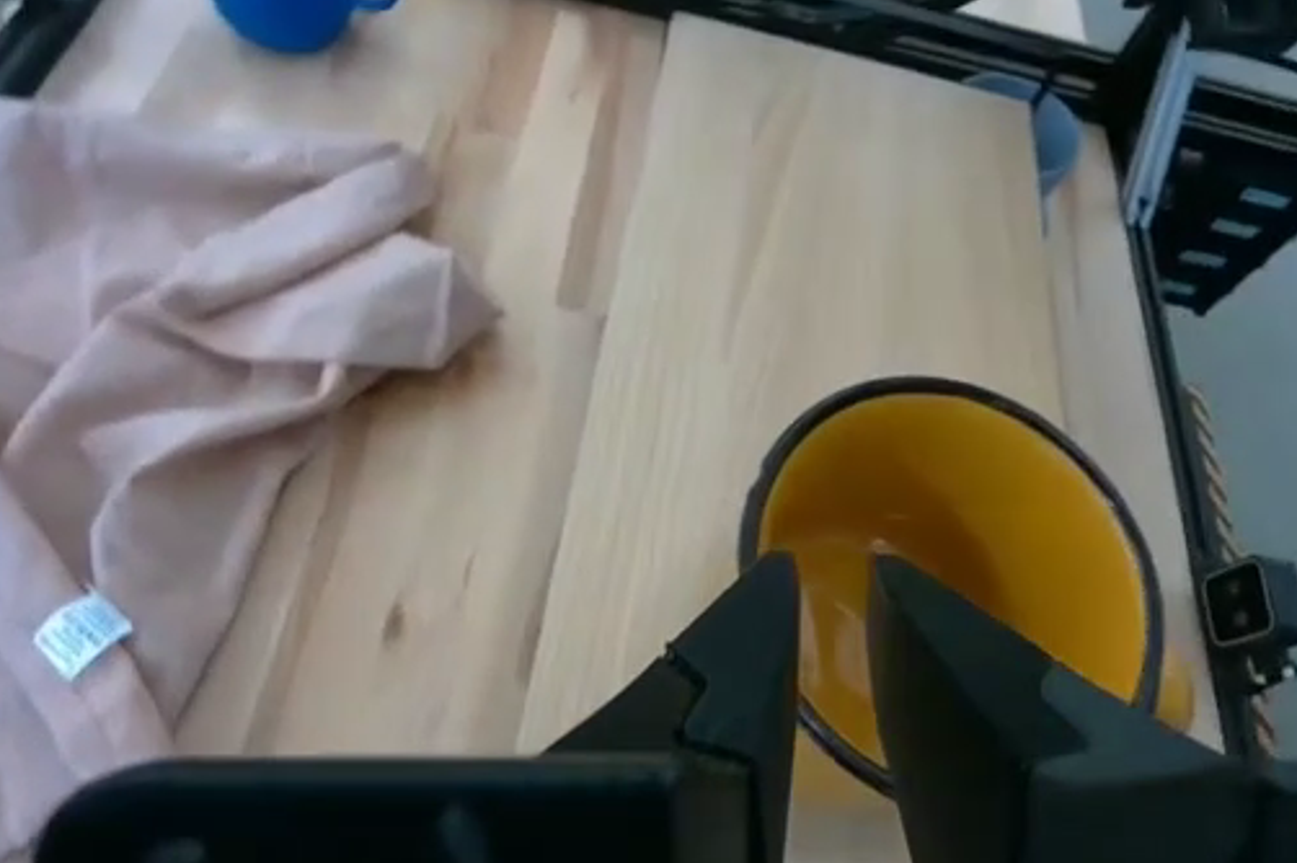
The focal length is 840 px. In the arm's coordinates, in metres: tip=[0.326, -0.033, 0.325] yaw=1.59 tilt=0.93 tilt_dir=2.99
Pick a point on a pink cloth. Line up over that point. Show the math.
Pink cloth: pixel (187, 288)
Spot straight below the gripper: (621, 861)
Gap right in the image ≈ -0.241 m
Gap up in the image ≈ 0.244 m
Image right, in the arm's axes = (cos(yaw), sin(yaw)) = (cos(1.59), sin(1.59)) = (-0.019, 1.000)
Image up, in the arm's axes = (-sin(yaw), cos(yaw)) = (-1.000, -0.019)
Move = gap right × image right + gap up × image up = -0.241 × (-0.019, 1.000) + 0.244 × (-1.000, -0.019) = (-0.239, -0.246) m
Goal = tip + move = (0.326, -0.033) + (-0.239, -0.246) = (0.087, -0.279) m
Length of the move = √((-0.239)² + (-0.246)²) = 0.343 m
Already lined up (within 0.02 m)? 0.343 ≥ 0.02, so no
